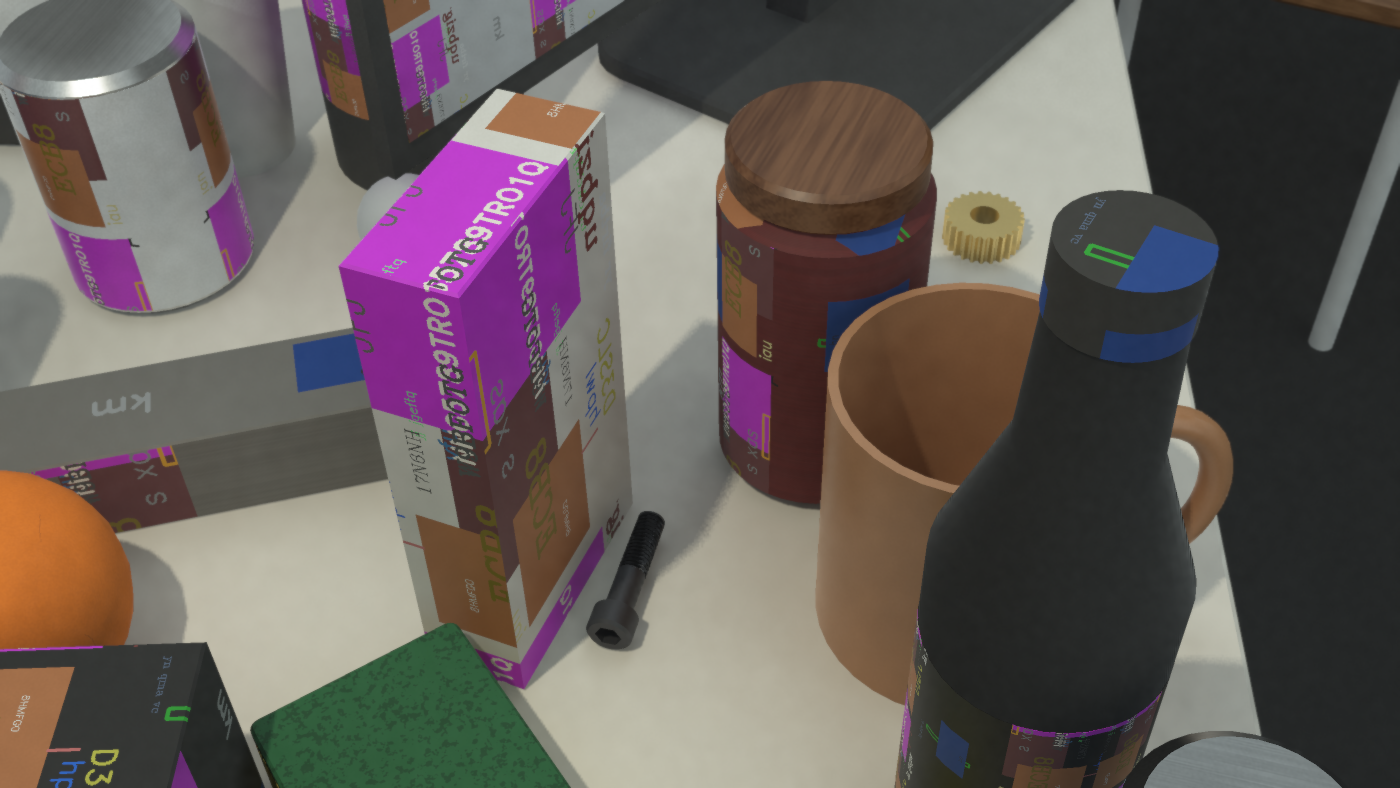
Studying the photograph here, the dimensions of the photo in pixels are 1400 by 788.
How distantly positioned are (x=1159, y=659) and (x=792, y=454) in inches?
8.03

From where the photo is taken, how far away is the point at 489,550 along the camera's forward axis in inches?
17.49

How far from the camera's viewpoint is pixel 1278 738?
1467mm

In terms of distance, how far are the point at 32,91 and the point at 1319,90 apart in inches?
81.65

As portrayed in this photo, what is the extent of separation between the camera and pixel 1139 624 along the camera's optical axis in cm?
32.4

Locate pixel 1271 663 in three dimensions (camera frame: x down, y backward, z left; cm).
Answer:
(26.8, -152.8, -56.8)

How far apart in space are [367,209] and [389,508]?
137mm

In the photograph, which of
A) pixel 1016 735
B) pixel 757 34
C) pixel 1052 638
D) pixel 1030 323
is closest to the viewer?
pixel 1052 638

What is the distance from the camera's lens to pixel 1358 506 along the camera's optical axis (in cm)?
167.3

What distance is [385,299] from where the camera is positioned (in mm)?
386

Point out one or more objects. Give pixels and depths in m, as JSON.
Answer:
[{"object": "can", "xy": [127, 150], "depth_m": 0.568}, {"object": "gear", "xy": [983, 227], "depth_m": 0.635}]

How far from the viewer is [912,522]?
426 mm

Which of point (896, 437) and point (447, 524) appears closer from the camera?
point (447, 524)

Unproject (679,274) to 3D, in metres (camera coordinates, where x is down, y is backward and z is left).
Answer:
(-0.049, -0.637, 0.008)

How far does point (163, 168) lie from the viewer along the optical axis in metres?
0.580

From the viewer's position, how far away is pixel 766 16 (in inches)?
30.00

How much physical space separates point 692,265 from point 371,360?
0.832 ft

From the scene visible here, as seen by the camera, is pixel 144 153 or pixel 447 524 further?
pixel 144 153
